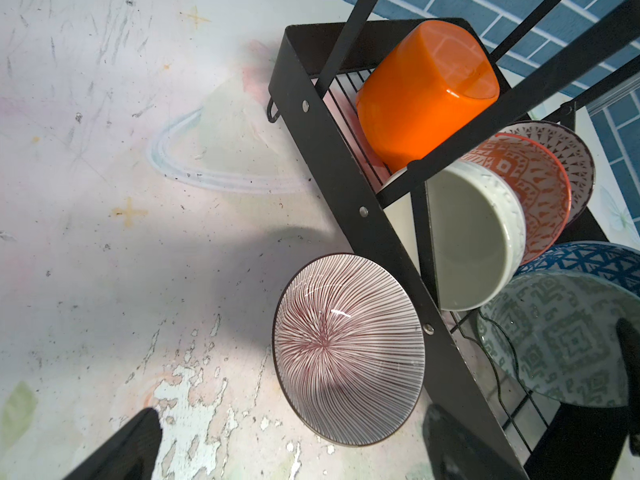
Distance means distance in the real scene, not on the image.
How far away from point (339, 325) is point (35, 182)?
0.253m

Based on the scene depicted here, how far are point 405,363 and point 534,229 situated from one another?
0.502 ft

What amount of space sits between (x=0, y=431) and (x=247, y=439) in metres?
0.147

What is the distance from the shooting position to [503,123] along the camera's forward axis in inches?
5.53

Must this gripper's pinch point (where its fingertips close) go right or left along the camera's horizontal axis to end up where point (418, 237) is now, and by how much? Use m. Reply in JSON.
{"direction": "right", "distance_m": 0.078}

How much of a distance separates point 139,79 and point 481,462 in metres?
0.325

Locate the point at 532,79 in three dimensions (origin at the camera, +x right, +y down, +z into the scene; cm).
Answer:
(8.6, -6.1, 12.8)

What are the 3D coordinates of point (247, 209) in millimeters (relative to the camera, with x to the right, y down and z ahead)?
(-67, -25, 240)

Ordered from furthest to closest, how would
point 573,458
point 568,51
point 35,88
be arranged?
point 573,458, point 35,88, point 568,51

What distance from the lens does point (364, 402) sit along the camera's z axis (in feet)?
0.635

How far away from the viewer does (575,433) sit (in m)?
0.266

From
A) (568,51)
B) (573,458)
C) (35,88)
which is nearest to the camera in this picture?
(568,51)

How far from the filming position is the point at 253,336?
0.680 feet

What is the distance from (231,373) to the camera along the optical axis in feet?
0.627

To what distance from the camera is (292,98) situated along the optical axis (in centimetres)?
24.3

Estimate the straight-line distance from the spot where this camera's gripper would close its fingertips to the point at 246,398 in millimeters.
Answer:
123

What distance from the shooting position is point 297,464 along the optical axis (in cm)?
19.1

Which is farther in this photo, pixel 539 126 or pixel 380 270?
pixel 539 126

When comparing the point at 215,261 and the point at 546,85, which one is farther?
the point at 215,261

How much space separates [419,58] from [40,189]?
29.5cm

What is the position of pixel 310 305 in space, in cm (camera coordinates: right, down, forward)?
(-0.9, 5.1, 21.7)

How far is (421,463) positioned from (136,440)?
254 mm

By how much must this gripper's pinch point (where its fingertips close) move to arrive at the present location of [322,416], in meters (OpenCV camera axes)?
(0.013, 0.050, 0.082)

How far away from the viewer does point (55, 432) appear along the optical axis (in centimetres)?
13.6

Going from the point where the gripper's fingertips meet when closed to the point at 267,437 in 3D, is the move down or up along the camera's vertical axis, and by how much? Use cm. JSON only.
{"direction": "down", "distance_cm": 7.9}

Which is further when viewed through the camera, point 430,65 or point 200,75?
point 200,75

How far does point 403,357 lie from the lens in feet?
0.670
